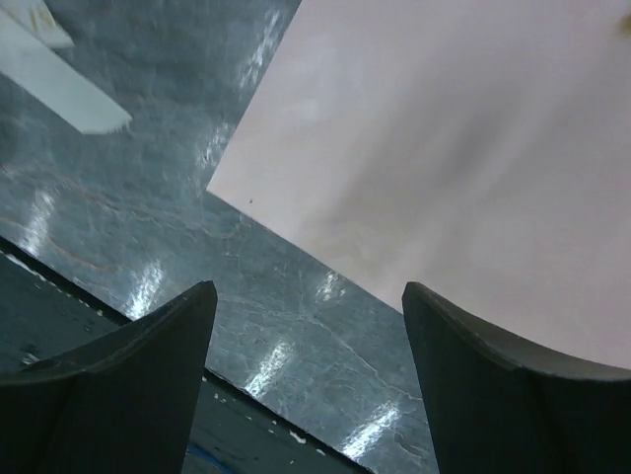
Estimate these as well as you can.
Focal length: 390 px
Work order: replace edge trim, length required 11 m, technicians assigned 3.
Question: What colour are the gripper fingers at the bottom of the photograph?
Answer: The gripper fingers are black.

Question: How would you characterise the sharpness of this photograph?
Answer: The photograph is rather soft and lacks fine detail.

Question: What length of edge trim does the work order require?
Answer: The work order requires 11 m of edge trim.

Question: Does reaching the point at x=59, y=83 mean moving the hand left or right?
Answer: left

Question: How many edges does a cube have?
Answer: Twelve edges

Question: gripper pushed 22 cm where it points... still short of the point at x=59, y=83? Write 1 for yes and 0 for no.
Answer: 0

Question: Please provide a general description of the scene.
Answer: Two gripper fingers extend over a glossy surface with a marbled pattern. A large, flat, pale sheet covers much of the right side, and a pale strip lies at the upper left. A darker area borders the surface at the lower left.

